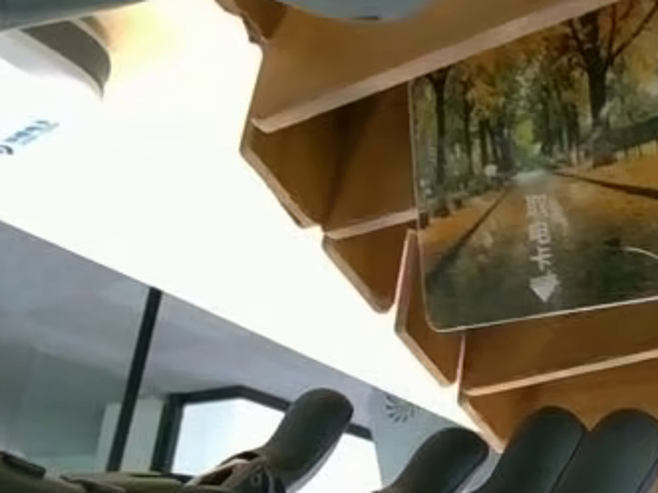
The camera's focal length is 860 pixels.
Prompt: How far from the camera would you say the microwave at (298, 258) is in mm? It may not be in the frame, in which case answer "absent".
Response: absent

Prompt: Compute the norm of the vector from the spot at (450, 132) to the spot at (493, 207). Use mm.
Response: 16

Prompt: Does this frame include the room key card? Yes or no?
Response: Yes.

